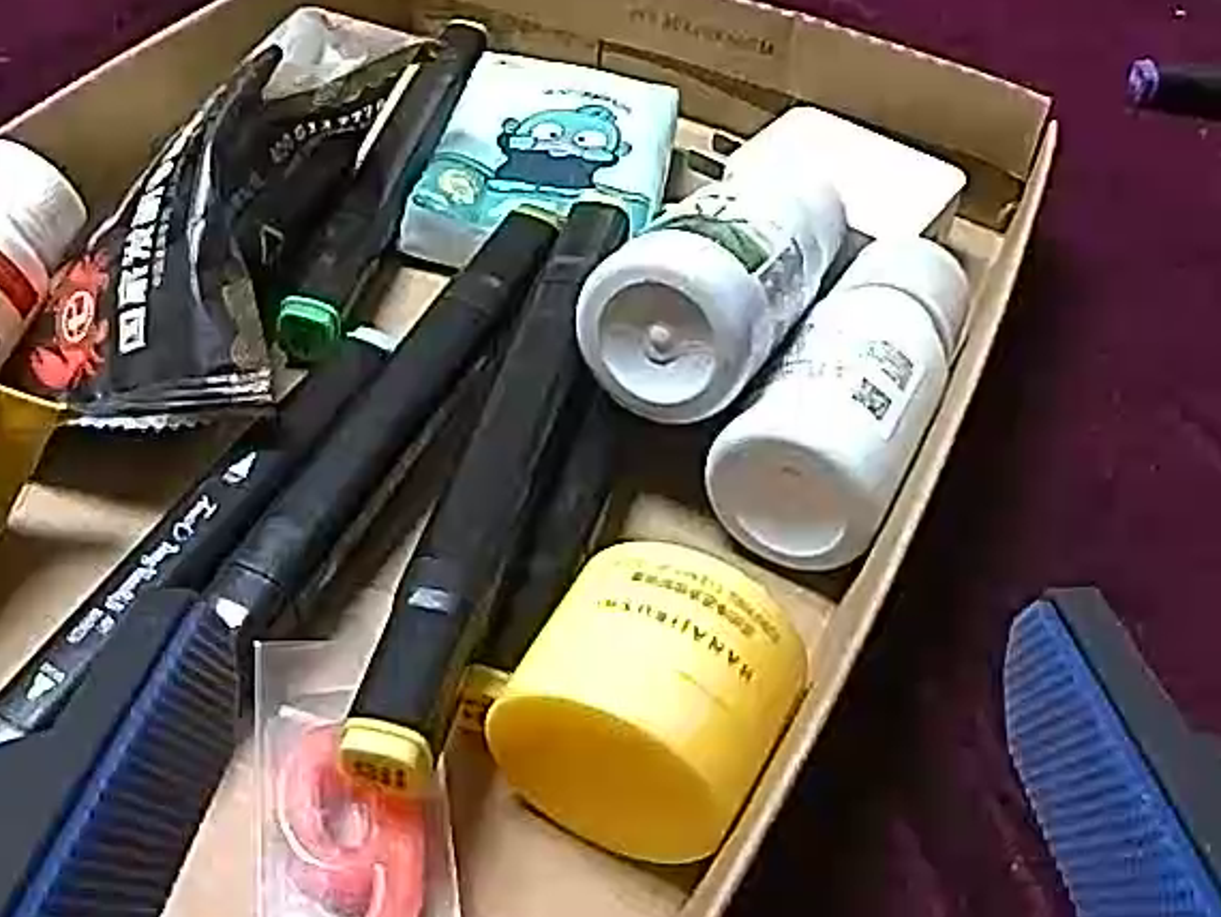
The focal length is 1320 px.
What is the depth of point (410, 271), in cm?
29.5
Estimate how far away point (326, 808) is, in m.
0.182
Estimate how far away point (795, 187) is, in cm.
28.9
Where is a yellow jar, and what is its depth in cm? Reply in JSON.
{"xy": [650, 699], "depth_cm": 17.2}
